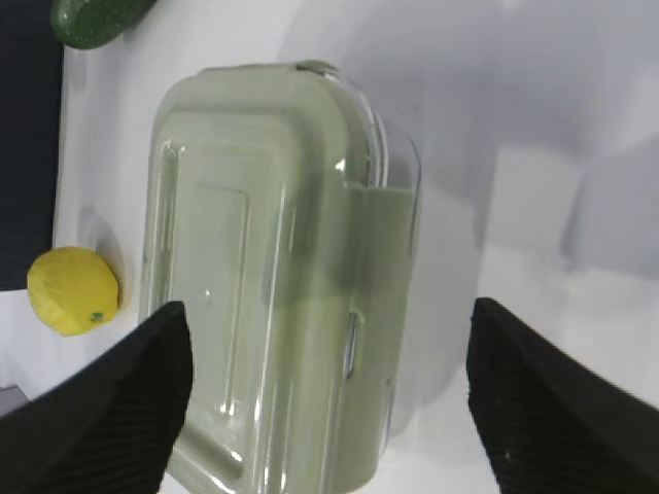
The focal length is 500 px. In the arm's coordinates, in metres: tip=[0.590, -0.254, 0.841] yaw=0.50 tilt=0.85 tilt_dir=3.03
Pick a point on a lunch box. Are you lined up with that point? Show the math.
Lunch box: pixel (273, 277)
Spot straight below the gripper: (380, 322)
Offset right in the picture ≈ -0.023 m
Offset up in the picture ≈ 0.012 m
Picture right, in the arm's axes = (cos(yaw), sin(yaw)) = (cos(0.50), sin(0.50)) = (0.878, 0.479)
Picture up, in the arm's axes = (-sin(yaw), cos(yaw)) = (-0.479, 0.878)
Move = offset right · picture right + offset up · picture up = -0.023 · (0.878, 0.479) + 0.012 · (-0.479, 0.878) = (-0.026, 0.000) m
Target = tip + move = (0.590, -0.254) + (-0.026, 0.000) = (0.564, -0.254) m
Distance to move = √((-0.026)² + 0.000²) = 0.026 m
Lined up (within 0.02 m)? 0.026 ≥ 0.02, so no
